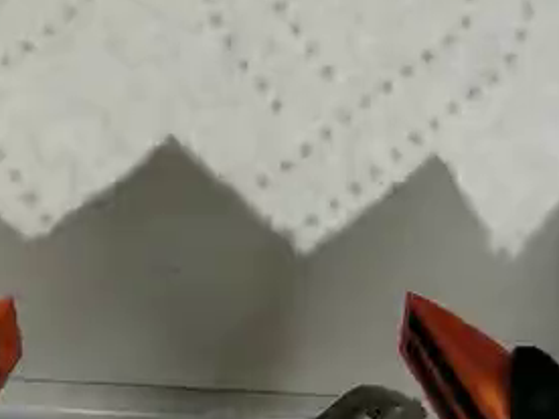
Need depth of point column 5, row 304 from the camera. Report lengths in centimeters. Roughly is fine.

It's 16cm away.

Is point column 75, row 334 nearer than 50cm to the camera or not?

yes

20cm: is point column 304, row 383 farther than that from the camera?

yes

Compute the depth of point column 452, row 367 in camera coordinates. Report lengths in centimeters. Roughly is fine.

Somewhere near 15cm.

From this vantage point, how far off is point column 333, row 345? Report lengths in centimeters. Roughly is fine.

I'd estimate 38cm.

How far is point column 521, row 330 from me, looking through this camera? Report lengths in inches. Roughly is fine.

15in.

